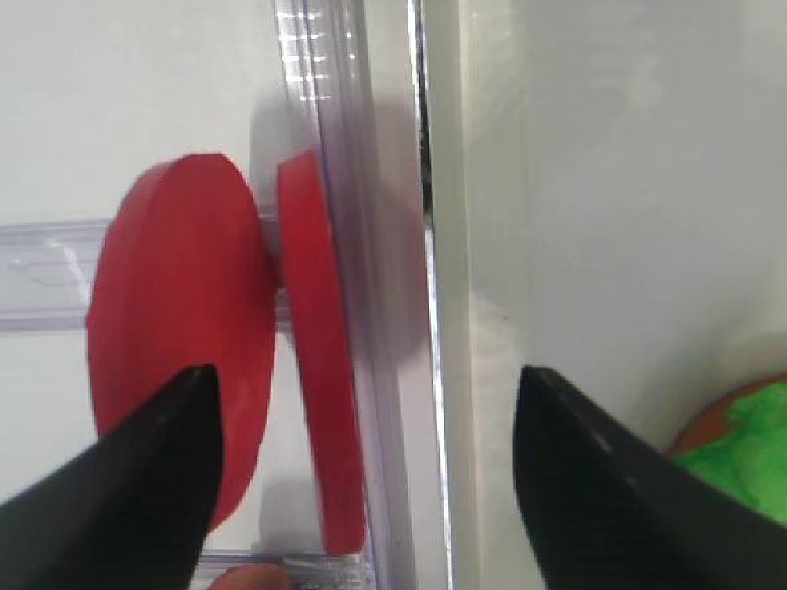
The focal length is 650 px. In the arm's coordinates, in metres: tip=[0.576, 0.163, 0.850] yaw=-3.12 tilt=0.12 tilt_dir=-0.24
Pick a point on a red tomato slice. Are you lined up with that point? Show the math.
Red tomato slice: at (313, 283)
Spot straight below the gripper: (368, 391)
Error right in the image: about -0.009 m
Error up in the image: about 0.023 m
Image right, in the arm's axes = (cos(yaw), sin(yaw)) = (cos(-3.12), sin(-3.12)) = (-1.000, -0.022)
Image up, in the arm's axes = (-sin(yaw), cos(yaw)) = (0.022, -1.000)
Move = error right * image right + error up * image up = -0.009 * (-1.000, -0.022) + 0.023 * (0.022, -1.000) = (0.010, -0.023) m
New position = tip + move = (0.576, 0.163) + (0.010, -0.023) = (0.586, 0.140) m
Distance to move = sqrt(0.010^2 + (-0.023)^2) = 0.025 m
Lined up (within 0.02 m)? 0.025 >= 0.02, so no
